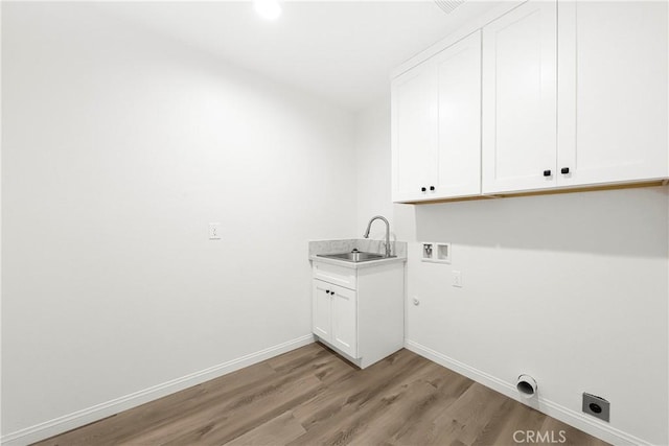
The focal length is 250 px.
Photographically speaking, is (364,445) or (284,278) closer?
(364,445)

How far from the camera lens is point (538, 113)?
1387 mm

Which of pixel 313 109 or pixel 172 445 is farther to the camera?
pixel 313 109

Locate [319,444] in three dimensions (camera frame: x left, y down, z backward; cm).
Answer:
(8, 121, -139)

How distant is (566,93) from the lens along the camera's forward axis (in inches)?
51.0

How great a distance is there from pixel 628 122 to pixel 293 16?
189 cm

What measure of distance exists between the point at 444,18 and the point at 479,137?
32.0 inches

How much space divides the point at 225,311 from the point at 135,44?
6.62 feet

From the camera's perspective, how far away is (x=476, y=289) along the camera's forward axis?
1.94 meters

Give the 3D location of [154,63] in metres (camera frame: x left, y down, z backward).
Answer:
(1.27, -1.12, -1.78)

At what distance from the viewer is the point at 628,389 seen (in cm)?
134

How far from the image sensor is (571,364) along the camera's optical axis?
4.95ft

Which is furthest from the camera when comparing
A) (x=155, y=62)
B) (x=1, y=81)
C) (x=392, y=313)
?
(x=392, y=313)

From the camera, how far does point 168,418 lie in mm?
1593

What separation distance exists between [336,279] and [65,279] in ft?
5.87

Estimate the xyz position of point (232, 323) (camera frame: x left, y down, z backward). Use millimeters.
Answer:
(847, 834, -2105)

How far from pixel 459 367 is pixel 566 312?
889mm

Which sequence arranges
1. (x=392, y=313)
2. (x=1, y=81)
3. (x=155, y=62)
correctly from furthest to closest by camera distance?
(x=392, y=313) > (x=155, y=62) > (x=1, y=81)

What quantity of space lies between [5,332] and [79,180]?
888mm

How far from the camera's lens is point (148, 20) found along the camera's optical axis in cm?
169

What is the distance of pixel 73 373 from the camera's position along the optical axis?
151 cm

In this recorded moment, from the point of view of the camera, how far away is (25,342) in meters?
1.39

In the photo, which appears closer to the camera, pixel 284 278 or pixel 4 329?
pixel 4 329
